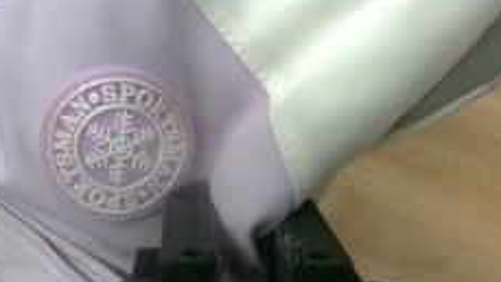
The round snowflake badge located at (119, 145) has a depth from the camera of 0.09 m.
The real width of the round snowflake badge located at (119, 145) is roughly 0.03 m.
